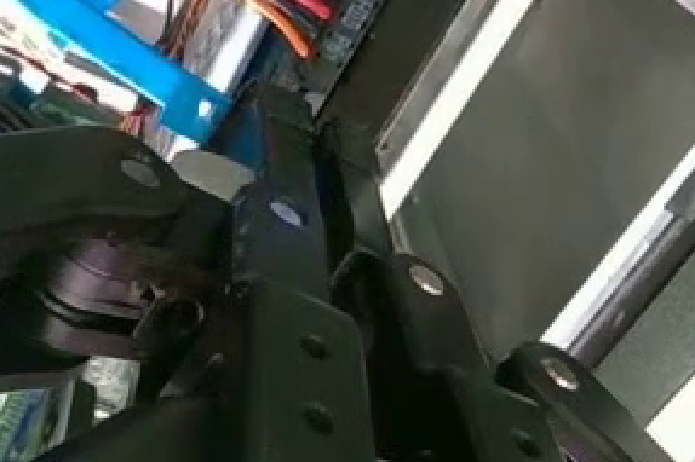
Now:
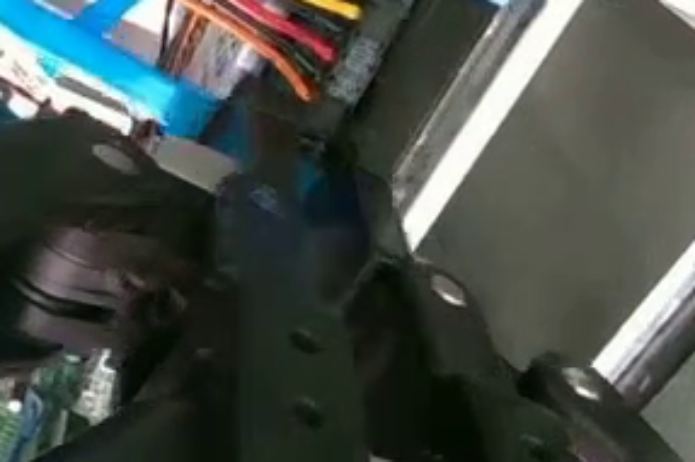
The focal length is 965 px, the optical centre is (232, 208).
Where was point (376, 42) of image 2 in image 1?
[370, 1]
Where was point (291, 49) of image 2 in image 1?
[292, 9]
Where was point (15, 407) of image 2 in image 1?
hidden
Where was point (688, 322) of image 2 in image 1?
[658, 263]
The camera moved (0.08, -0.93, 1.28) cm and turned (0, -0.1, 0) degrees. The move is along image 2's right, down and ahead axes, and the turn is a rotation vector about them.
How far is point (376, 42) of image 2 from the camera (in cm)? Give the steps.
Same point in image 1: (370, 1)
Lens distortion: small
Corrected for the turn = (370, 1) rotated by (0, 0.1, 0) degrees = (372, 1)
Shift in y = 1 - 42 = -41 px
Pixels from centre = 1 - 208 = -207 px
Depth = (focal length × move down - pixels from centre × move ahead) / shift = (965 × (-0.93) - (-207) × 1.28) / (-41) = (-897.45 - (-264.96)) / (-41) = -632.49 / (-41) = 15.4 cm
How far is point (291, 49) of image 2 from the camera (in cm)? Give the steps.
Same point in image 1: (292, 9)
Lens distortion: small
Corrected for the turn = (292, 9) rotated by (0, 0.1, 0) degrees = (294, 9)
Shift in y = 9 - 49 = -40 px
Pixels from centre = 9 - 208 = -199 px
Depth = (focal length × move down - pixels from centre × move ahead) / shift = (965 × (-0.93) - (-199) × 1.28) / (-40) = (-897.45 - (-254.72)) / (-40) = -642.73 / (-40) = 16.1 cm
